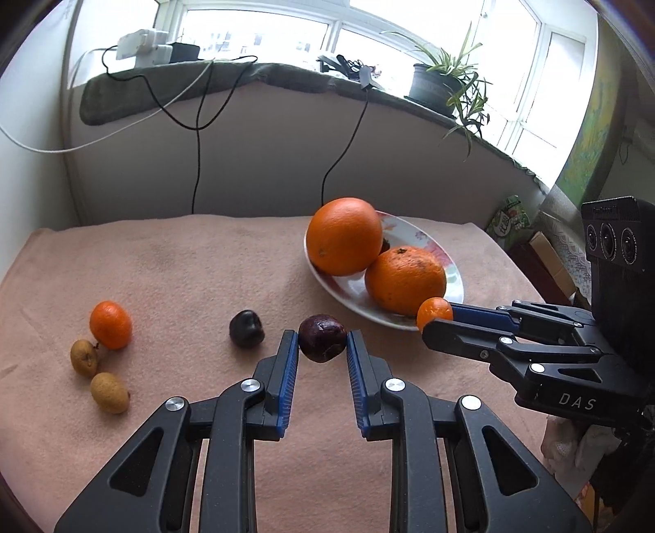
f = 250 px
Guess how far the spot at (x=236, y=326) is from the lens. Reply in plain English.
The spot at (x=236, y=326) appears at a camera distance of 16.9 centimetres.
Tell me whether the spot at (x=503, y=188) is closer to the camera than the spot at (x=372, y=263). Yes or no?
no
Distance, the spot at (x=364, y=229) to the spot at (x=503, y=188)? Reply in plain English.
Taking depth into account, the spot at (x=364, y=229) and the spot at (x=503, y=188) are 78.9 centimetres apart.
